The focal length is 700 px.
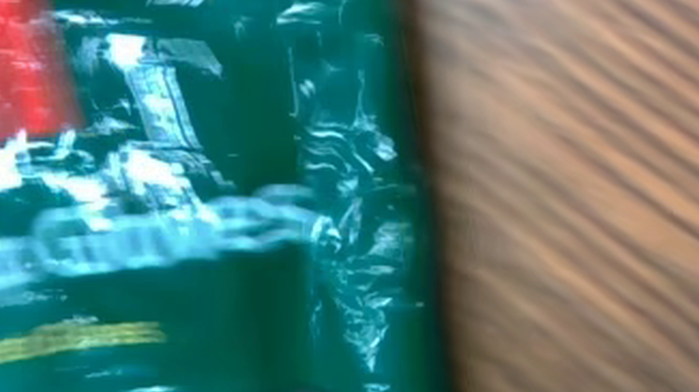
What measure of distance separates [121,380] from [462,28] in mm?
66

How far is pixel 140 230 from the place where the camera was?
0.306 feet

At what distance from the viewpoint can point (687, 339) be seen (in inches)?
3.44

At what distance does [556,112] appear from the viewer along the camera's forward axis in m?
0.091

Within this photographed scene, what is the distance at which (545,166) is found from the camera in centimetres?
9.2

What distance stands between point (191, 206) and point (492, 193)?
0.131ft

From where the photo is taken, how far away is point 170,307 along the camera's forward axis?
9.3 centimetres

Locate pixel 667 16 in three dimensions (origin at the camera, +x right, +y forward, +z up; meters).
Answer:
(0.040, 0.087, 0.023)

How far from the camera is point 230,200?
9.2cm

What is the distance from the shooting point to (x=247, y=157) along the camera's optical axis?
0.302 ft

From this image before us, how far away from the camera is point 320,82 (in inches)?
3.60

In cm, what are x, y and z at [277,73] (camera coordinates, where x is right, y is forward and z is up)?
(-0.9, 9.2, 1.6)

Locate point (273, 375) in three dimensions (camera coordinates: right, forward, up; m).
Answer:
(-0.010, 0.091, -0.024)

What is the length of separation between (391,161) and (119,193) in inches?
1.43

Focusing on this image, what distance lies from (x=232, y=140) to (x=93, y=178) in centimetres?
2.0

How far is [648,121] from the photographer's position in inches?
3.45
